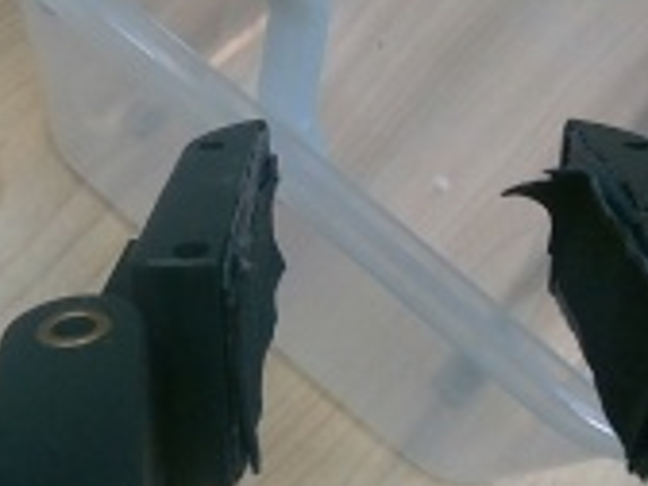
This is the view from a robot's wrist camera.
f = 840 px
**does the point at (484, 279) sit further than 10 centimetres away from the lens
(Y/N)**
Y

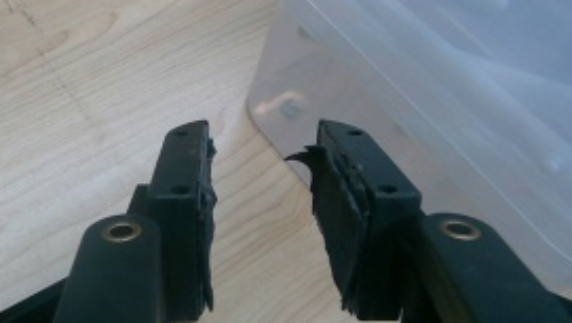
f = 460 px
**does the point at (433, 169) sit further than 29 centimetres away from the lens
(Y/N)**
N

